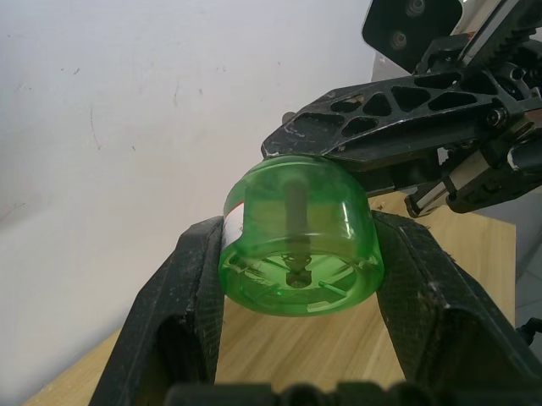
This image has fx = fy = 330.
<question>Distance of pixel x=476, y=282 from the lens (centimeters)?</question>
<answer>Approximately 6.5 centimeters.</answer>
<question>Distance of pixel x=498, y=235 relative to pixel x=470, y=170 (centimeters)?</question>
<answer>Approximately 39.5 centimeters.</answer>
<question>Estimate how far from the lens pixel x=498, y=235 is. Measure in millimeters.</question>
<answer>Approximately 426 millimeters.</answer>
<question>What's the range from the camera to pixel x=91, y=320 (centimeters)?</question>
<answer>Approximately 26.8 centimeters.</answer>
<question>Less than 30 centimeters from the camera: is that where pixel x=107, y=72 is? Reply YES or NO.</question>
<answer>YES.</answer>
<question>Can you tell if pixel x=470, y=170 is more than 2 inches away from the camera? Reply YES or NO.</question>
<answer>YES.</answer>
